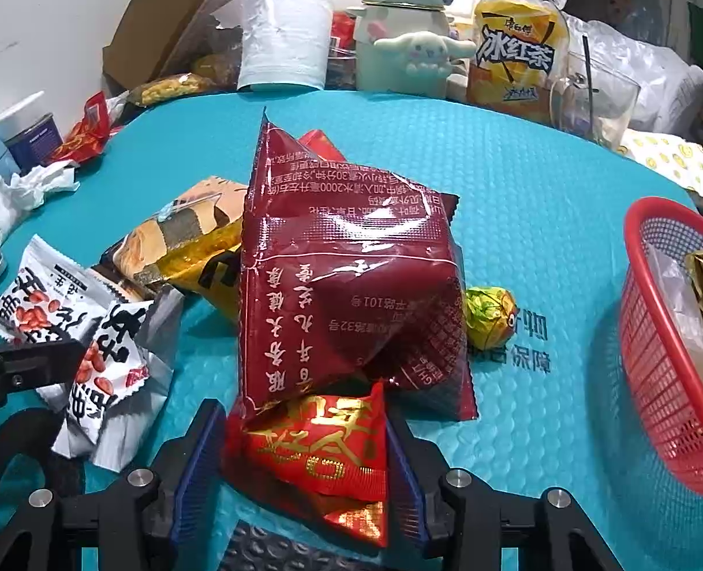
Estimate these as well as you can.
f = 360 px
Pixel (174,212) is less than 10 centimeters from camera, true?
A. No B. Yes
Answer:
A. No
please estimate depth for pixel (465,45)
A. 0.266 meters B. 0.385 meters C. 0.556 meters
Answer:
A. 0.266 meters
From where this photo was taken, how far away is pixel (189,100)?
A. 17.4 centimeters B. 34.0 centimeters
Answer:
B. 34.0 centimeters
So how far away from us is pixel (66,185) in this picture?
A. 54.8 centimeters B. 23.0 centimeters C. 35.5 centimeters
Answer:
B. 23.0 centimeters
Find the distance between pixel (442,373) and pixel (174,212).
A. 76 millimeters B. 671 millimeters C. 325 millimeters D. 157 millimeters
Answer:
D. 157 millimeters
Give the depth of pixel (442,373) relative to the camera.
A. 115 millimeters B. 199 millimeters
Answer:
A. 115 millimeters
